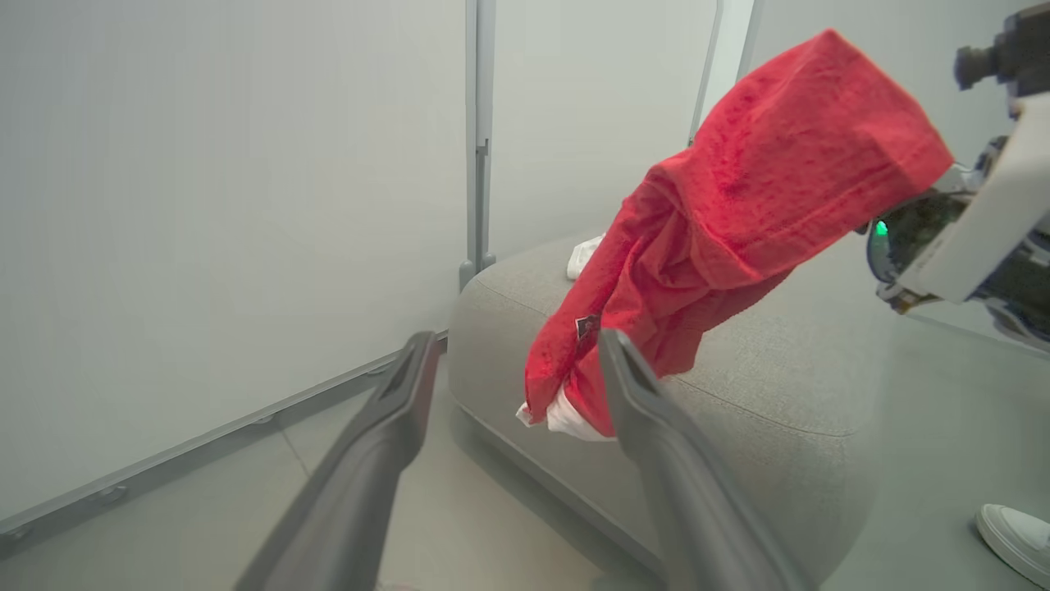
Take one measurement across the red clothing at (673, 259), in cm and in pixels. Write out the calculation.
Physical size ≈ 22.9 cm
Endpoints: (525, 375), (897, 85)
Size in the image = √((897 - 525)² + (375 - 85)²) = 472 px
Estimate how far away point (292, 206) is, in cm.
60.9
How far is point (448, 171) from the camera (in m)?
0.809
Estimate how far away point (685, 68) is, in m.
1.246
